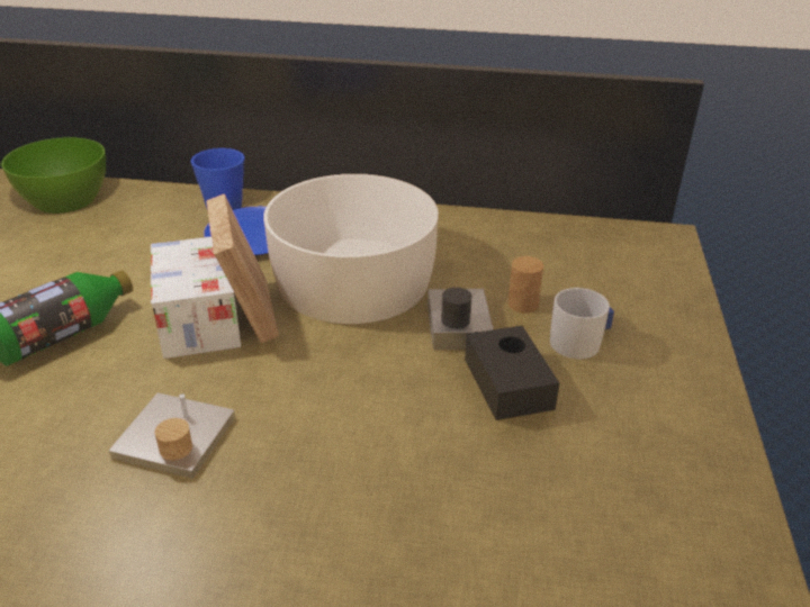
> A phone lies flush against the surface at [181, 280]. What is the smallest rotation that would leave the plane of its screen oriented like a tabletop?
0°.
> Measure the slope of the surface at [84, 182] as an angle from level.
77°.
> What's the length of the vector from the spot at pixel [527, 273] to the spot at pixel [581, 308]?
7.6 cm.
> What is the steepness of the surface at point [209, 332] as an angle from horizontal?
90°.
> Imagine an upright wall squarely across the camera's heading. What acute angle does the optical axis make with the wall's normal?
35°.
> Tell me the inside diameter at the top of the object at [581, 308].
5.8 cm.
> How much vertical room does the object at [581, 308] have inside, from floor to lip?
5.1 cm.
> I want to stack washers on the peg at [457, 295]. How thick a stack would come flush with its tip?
3.5 cm.
